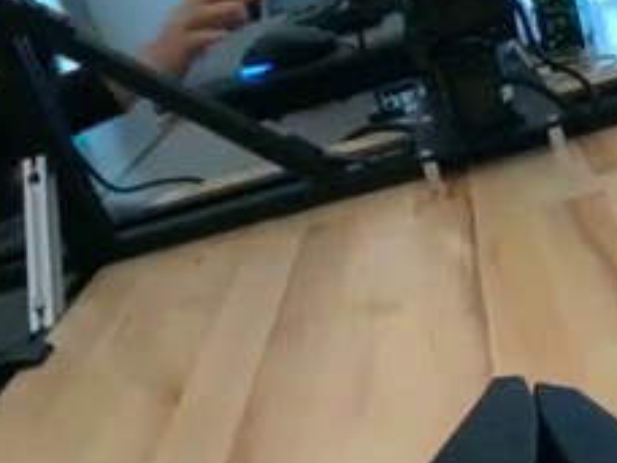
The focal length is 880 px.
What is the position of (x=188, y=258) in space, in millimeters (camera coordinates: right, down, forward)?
(-98, 23, 770)

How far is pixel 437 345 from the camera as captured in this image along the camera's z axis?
1.601 ft

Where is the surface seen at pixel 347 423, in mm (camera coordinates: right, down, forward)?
(21, 98, 448)

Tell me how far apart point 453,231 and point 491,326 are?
0.493ft

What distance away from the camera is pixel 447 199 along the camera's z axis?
693 mm

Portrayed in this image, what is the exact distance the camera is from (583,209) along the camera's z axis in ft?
1.921

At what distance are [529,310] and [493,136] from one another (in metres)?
0.273

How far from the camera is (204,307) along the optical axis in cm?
65.6

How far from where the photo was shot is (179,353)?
23.47 inches

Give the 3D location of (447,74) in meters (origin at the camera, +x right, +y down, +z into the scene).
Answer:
(0.118, -0.131, 0.727)

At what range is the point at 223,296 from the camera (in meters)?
0.660

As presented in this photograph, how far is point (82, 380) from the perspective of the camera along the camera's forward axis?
608 mm

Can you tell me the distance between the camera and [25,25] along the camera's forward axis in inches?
29.49

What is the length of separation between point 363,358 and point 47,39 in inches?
16.20

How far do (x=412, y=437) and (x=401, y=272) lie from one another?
192 mm

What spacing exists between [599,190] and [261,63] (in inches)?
23.32

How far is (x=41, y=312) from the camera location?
0.731 metres
